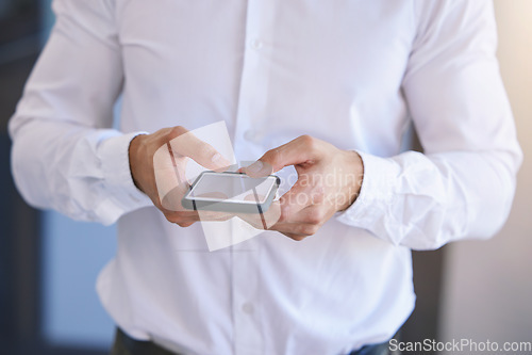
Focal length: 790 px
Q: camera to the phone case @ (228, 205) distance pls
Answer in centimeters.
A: About 102.6 centimeters.
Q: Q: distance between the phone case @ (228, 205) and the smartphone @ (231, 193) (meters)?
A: About 0.020 meters.
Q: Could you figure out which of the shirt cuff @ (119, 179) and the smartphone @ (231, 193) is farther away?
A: The shirt cuff.
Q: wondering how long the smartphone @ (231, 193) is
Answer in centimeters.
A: About 12.4 centimeters.
